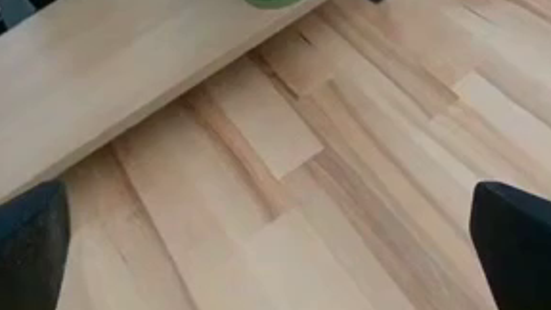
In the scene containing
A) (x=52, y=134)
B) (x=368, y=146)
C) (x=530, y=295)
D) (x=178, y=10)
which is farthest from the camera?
(x=178, y=10)

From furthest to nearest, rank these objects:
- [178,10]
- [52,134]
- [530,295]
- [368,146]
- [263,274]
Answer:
[178,10], [52,134], [368,146], [263,274], [530,295]

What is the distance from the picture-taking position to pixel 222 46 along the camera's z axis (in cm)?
48.1

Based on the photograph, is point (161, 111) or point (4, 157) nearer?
point (4, 157)

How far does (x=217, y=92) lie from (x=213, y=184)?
0.292 feet

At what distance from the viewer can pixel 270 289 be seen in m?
0.412

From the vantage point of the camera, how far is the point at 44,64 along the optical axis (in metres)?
0.533

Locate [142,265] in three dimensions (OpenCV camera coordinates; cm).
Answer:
(-9.6, 7.8, 44.8)

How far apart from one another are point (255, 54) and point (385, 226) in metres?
0.197

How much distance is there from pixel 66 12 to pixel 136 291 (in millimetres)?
284

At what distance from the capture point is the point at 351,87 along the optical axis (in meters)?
0.483

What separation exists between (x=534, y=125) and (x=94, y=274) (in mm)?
322

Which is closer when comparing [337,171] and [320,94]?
[337,171]

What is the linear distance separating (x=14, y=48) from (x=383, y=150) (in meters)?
0.353

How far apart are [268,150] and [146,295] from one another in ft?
0.449

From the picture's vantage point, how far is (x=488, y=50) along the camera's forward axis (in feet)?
1.526

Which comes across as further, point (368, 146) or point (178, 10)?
point (178, 10)

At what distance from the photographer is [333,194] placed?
0.436 meters

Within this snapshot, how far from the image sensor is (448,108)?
44.8 cm

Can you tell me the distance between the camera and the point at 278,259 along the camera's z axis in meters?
0.422

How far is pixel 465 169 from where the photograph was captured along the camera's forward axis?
420 mm

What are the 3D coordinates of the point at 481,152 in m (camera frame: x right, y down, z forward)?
(0.134, -0.003, 0.423)

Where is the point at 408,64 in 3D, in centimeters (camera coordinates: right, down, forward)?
(10.0, -7.0, 47.9)
